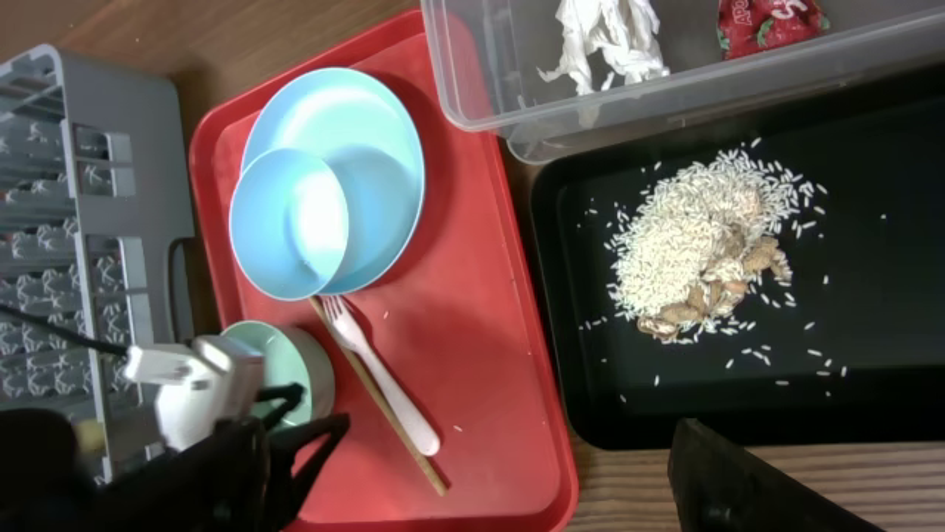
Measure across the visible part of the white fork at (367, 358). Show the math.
True span ≈ 15.7 cm
Edges: (326, 298), (432, 454)
Span in pixels = sqrt((432 - 326)^2 + (454 - 298)^2) = 189 px
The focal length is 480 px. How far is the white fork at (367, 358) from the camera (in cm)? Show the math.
Distance = focal length * true span / span in pixels = 480 * 15.7 / 189 = 39.9 cm
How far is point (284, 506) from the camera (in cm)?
30.3
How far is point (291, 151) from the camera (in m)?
0.375
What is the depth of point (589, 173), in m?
0.327
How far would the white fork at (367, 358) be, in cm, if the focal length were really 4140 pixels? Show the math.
Distance = focal length * true span / span in pixels = 4140 * 15.7 / 189 = 343.9 cm
